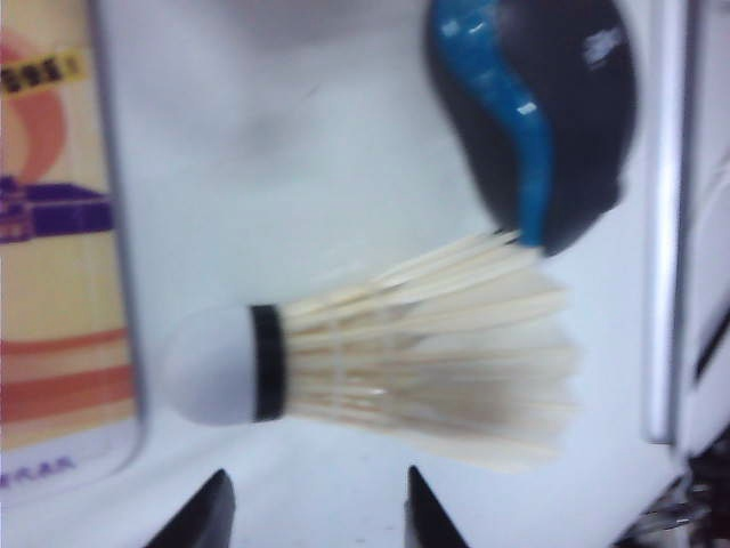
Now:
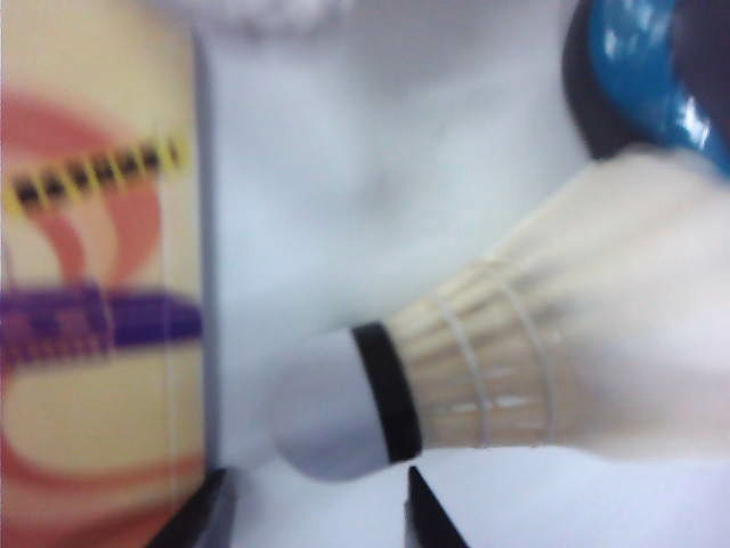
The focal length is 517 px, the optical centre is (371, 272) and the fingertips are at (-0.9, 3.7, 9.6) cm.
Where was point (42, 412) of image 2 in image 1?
out of view
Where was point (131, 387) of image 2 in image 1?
[50, 272]
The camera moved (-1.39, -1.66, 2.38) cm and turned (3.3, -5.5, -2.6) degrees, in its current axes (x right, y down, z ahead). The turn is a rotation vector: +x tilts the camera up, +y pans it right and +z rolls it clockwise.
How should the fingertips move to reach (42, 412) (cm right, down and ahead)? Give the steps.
In image 1: out of view, so can't triangulate
Depth by eye ≈ 8.3 cm
Right of the camera = (x − centre x) × depth / focal length = (42 − 371) × 8.3 / 517 = -5.3 cm
Down from the camera = (y − centre y) × depth / focal length = (412 − 272) × 8.3 / 517 = 2.2 cm
Offset = (right, down, depth) − fingertips = (-5.3, 2.2, 8.3) − (-0.9, 3.7, 9.6) = (-4.4, -1.5, -1.3) cm
Would the fingertips close on that exact spot? no
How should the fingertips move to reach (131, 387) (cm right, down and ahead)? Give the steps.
In image 1: (50, 272)
Lens distortion: small
Without the rotation = (50, 272) rotated by (-3.3, 5.5, 2.6) degrees = (114, 288)
Parallax in y = 288 − 387 = -99 px
Pixels from centre = 288 − 272 = 16 px
Depth = (focal length × move down − pixels from centre × move ahead) / parallax = (517 × (-1.66) − 16 × 2.38) / (-99) = (-858.22 − 38.08) / (-99) = -896.3 / (-99) = 9.1 cm
Right of the camera = (x − centre x) × depth / focal length = (131 − 371) × 9.1 / 517 = -4.2 cm
Down from the camera = (y − centre y) × depth / focal length = (387 − 272) × 9.1 / 517 = 2.0 cm
Offset = (right, down, depth) − fingertips = (-4.2, 2.0, 9.1) − (-0.9, 3.7, 9.6) = (-3.3, -1.7, -0.5) cm
Would the fingertips close on that exact spot? maybe
